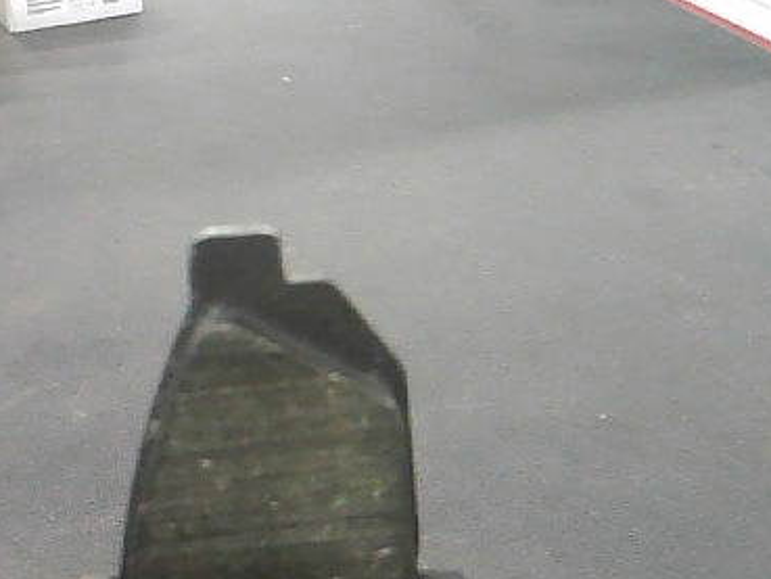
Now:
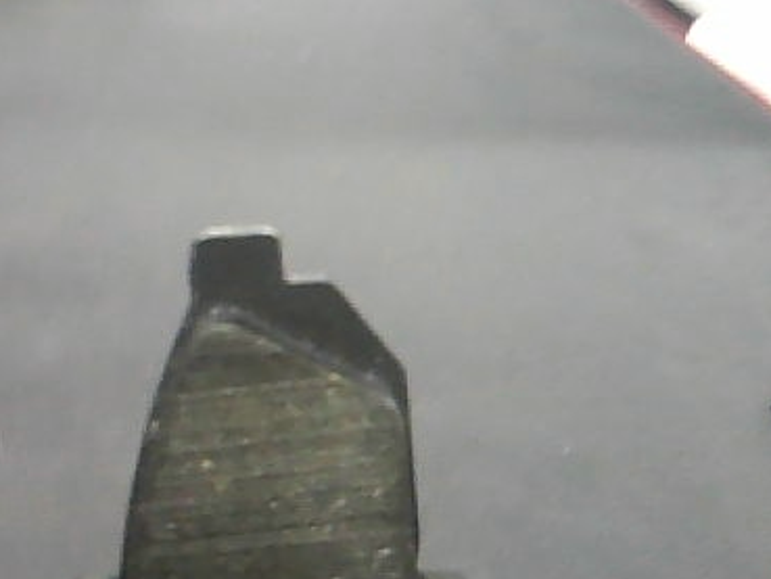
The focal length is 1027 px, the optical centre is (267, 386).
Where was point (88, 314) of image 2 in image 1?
[115, 372]
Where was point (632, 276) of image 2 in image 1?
[641, 234]
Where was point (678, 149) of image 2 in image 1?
[667, 99]
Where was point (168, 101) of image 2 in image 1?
[159, 154]
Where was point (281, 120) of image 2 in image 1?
[270, 150]
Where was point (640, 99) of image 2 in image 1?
[622, 58]
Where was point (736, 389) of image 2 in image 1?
[765, 325]
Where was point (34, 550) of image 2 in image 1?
out of view
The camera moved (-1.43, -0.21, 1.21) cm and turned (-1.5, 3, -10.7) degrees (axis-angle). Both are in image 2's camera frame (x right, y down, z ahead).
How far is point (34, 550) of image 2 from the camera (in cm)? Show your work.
In image 1: out of view, so can't triangulate
Estimated depth ≈ 43.9 cm
